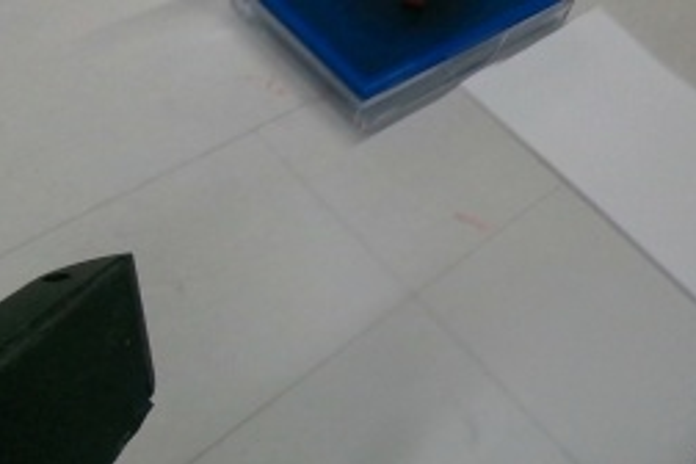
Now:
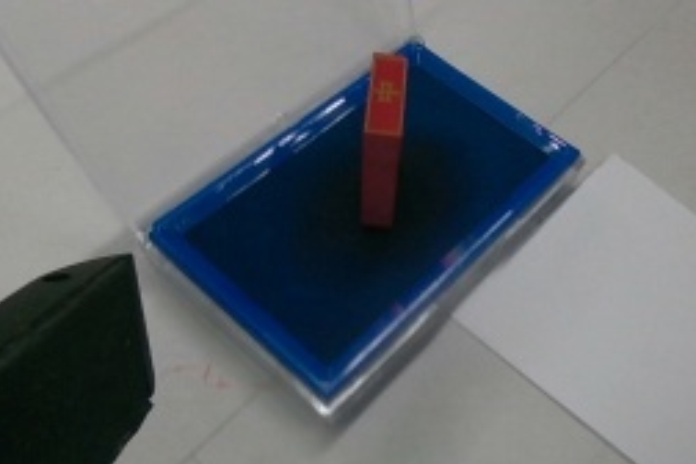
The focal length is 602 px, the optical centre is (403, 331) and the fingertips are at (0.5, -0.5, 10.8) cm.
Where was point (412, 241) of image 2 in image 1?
[437, 21]
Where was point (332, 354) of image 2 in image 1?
[371, 71]
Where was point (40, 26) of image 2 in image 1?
out of view
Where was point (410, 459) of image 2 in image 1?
[418, 162]
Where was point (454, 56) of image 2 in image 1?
out of view
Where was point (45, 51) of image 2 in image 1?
out of view
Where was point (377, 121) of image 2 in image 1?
out of view
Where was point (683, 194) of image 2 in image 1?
[649, 45]
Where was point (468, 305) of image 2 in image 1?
[474, 79]
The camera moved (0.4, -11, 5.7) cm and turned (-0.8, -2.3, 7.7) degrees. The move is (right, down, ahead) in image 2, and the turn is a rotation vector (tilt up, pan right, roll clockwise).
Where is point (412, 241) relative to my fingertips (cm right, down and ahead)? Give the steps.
Match in image 1: (437, 21)
Lens distortion: small
Corrected for the turn = (437, 21) rotated by (0.8, 2.3, -7.7) degrees = (419, 6)
Shift in y = 6 - 241 = -235 px
Pixels from centre = 6 - 331 = -325 px
Depth = (focal length * move down - pixels from centre * move ahead) / shift = (602 * (-11) - (-325) * 5.7) / (-235) = (-6622 - (-1852.5)) / (-235) = -4769.5 / (-235) = 20.3 cm
Right of the camera = (x - centre x) * depth / focal length = (412 - 403) * 20.3 / 602 = 0.3 cm
Down from the camera = (y - centre y) * depth / focal length = (241 - 331) * 20.3 / 602 = -3.0 cm
From the fingertips = (right, down, depth) - fingertips = (0.3, -3.0, 20.3) - (0.5, -0.5, 10.8) = (-0.2, -2.5, 9.5) cm
Between the fingers? no
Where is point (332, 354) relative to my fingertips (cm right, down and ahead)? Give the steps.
Match in image 1: (371, 71)
Lens distortion: small
Corrected for the turn = (371, 71) rotated by (0.8, 2.3, -7.7) degrees = (360, 67)
Shift in y = 67 - 354 = -287 px
Pixels from centre = 67 - 331 = -264 px
Depth = (focal length * move down - pixels from centre * move ahead) / shift = (602 * (-11) - (-264) * 5.7) / (-287) = (-6622 - (-1504.8)) / (-287) = -5117.2 / (-287) = 17.8 cm
Right of the camera = (x - centre x) * depth / focal length = (332 - 403) * 17.8 / 602 = -2.1 cm
Down from the camera = (y - centre y) * depth / focal length = (354 - 331) * 17.8 / 602 = 0.7 cm
From the fingertips = (right, down, depth) - fingertips = (-2.1, 0.7, 17.8) - (0.5, -0.5, 10.8) = (-2.6, 1.2, 7.0) cm
Between the fingers? no
